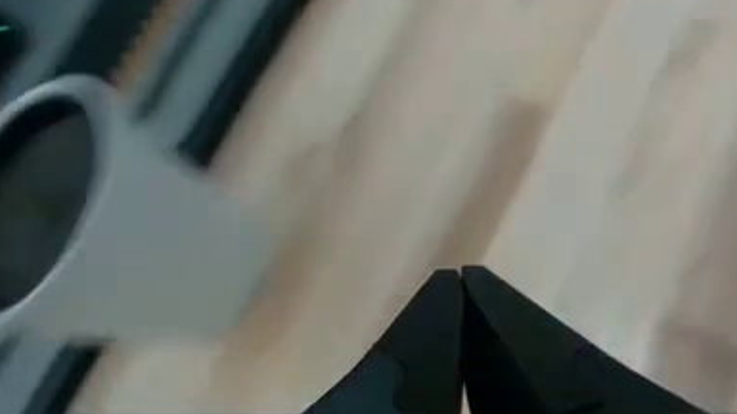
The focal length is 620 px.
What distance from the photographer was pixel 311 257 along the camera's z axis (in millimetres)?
383

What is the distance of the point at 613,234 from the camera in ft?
0.982

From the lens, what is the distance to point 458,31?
1.274ft

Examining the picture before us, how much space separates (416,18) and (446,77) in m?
0.057

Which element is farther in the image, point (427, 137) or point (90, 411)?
point (90, 411)

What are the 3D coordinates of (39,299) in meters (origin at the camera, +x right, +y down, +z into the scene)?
(-0.141, 0.040, 0.274)

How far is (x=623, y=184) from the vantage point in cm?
30.5

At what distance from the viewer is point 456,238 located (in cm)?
33.9

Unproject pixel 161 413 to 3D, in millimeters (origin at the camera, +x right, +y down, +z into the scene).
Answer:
(-129, 128, 397)

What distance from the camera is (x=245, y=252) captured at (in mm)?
380

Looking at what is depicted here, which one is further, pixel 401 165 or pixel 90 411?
pixel 90 411

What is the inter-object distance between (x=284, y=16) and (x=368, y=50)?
0.085 metres

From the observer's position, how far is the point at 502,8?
0.378 metres

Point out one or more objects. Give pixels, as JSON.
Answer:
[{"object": "white plant pot", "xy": [67, 236]}]

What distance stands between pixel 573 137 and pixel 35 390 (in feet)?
1.277

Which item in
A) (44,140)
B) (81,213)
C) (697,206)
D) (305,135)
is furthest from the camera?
(305,135)

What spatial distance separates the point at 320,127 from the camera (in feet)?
1.365

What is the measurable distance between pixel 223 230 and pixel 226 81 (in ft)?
0.460
